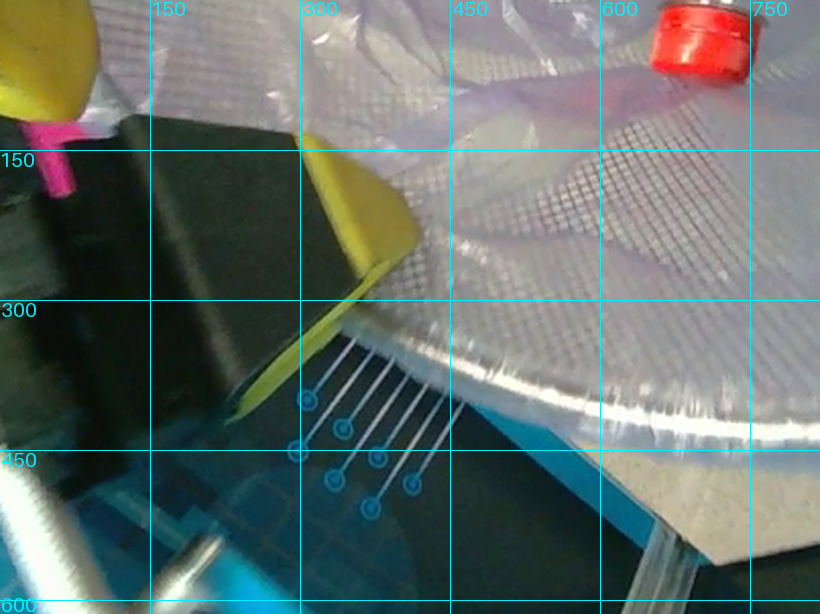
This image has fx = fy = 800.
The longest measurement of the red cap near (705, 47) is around 30 mm.
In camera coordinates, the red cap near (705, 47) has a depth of 221 mm.
